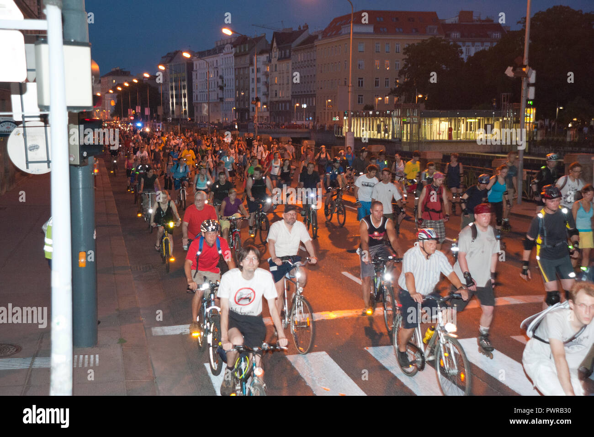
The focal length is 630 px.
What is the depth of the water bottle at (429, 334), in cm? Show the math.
Opposite edges: (433, 326), (424, 343)
True span ~ 20.6 cm
Span in the image = sqrt((433 - 424)**2 + (343 - 326)**2) = 19 px
Depth = focal length * true span / span in the image = 630 * 20.6 / 19 = 683.1 cm
